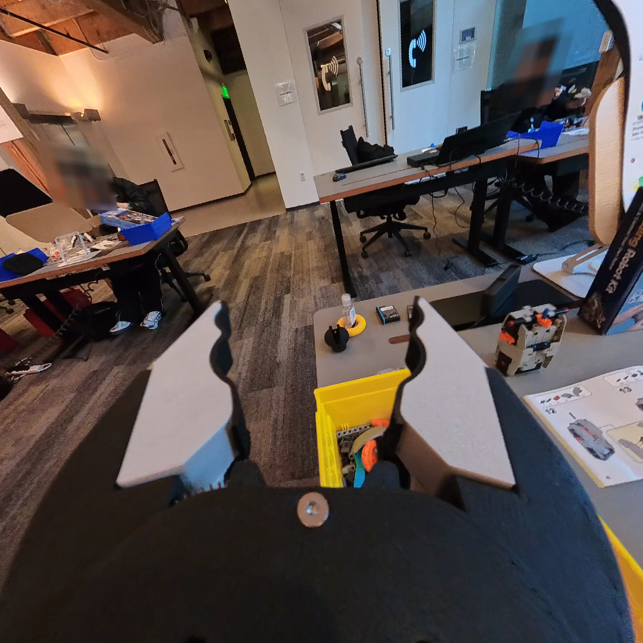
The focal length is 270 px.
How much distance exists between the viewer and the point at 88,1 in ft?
11.237

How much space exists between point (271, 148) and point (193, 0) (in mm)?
3769

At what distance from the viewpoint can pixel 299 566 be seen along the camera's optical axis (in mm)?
43

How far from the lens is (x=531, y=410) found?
0.382 meters

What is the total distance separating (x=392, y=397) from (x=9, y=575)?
14.60 inches

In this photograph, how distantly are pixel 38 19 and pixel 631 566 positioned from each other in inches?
306.63

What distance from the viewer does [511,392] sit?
0.257 ft

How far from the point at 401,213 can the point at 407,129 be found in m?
2.356

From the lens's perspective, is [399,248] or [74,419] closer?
[74,419]

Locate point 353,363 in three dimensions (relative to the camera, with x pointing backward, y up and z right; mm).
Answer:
(-528, -82, 62)

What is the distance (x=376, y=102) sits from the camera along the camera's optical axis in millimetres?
3672

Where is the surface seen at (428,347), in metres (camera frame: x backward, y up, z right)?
(-0.096, -0.009, 0.038)

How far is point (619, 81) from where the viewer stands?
37.6 cm

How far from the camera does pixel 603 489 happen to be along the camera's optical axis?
11.76 inches

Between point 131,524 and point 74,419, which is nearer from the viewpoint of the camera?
point 131,524

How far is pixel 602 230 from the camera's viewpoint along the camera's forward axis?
42.7 centimetres

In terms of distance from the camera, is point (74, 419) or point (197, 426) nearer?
point (197, 426)
